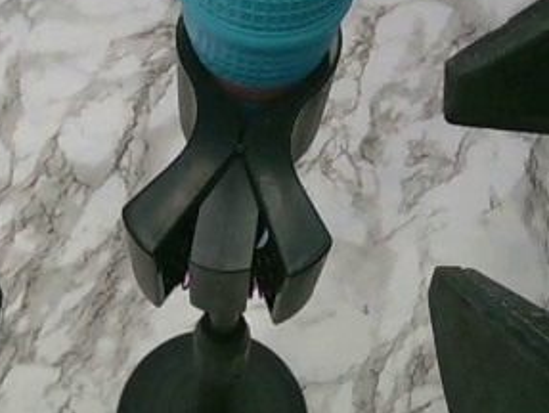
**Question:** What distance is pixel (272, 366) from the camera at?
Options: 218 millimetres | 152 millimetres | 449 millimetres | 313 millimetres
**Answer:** 449 millimetres

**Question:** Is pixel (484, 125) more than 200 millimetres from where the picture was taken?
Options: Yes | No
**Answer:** No

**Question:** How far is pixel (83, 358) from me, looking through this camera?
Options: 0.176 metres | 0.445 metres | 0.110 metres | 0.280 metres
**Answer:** 0.445 metres

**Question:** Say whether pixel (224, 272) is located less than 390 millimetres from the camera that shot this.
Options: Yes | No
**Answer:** Yes

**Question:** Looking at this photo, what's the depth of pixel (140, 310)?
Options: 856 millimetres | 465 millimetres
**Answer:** 465 millimetres

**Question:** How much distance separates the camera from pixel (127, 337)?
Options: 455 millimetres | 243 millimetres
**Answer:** 455 millimetres

